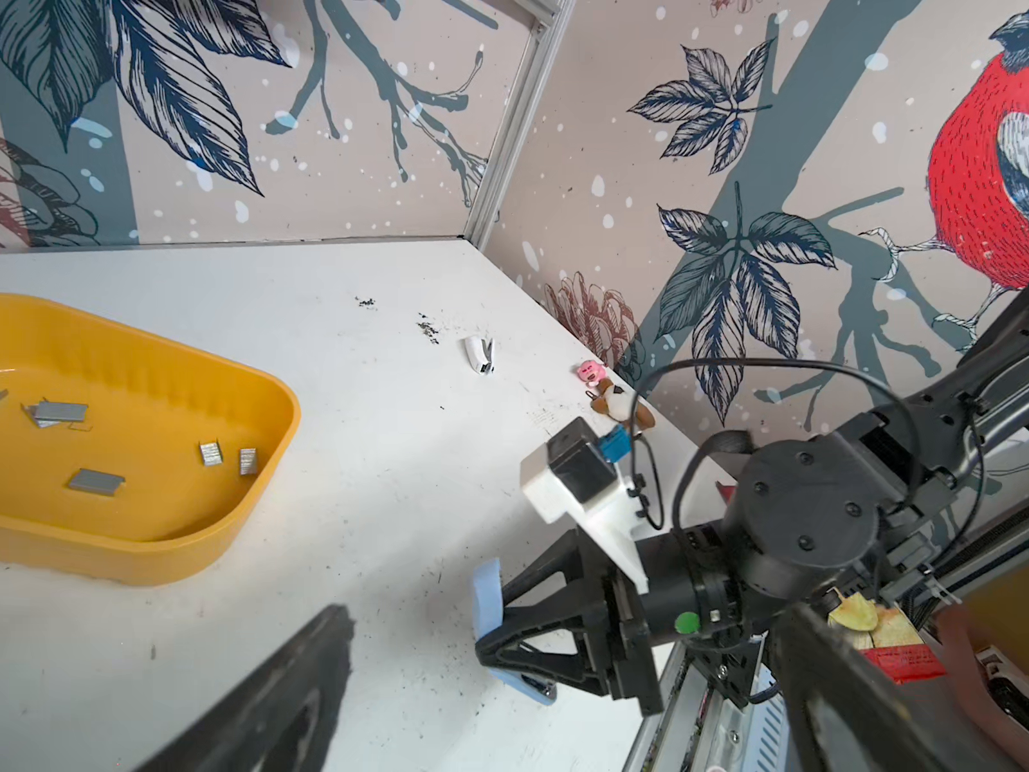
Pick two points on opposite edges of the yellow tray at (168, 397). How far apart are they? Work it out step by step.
Actual span ≈ 17.8 cm
Edge pixels: (85, 574), (128, 327)
Span in the image = √((128 − 85)² + (574 − 327)²) = 251 px
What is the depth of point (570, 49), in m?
0.761
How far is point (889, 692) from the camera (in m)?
0.068
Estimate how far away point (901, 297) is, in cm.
59.5
